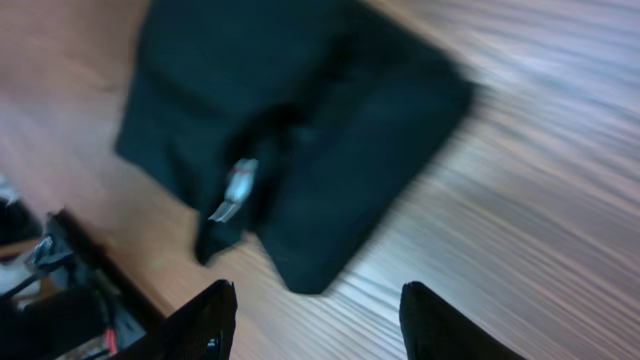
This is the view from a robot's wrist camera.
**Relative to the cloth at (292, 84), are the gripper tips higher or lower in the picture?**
lower

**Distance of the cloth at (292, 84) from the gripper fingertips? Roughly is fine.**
14 centimeters

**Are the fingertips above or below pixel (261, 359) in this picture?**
above

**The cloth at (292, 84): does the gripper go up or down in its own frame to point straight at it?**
up

